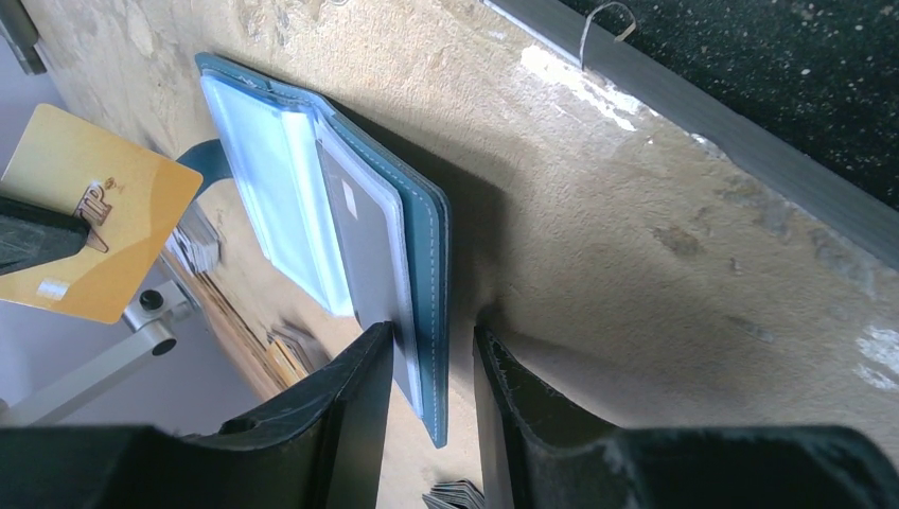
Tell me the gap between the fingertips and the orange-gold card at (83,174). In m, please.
0.142 metres
